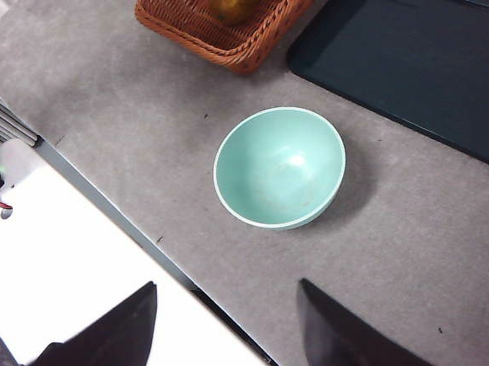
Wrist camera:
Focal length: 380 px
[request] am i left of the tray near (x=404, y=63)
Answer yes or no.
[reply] Yes.
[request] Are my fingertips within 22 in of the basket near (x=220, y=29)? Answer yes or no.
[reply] Yes.
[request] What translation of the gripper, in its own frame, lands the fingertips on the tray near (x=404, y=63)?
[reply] 7.2 in to the right, 2.4 in up and 12.4 in forward.
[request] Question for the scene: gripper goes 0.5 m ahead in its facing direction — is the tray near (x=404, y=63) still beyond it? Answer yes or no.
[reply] No.
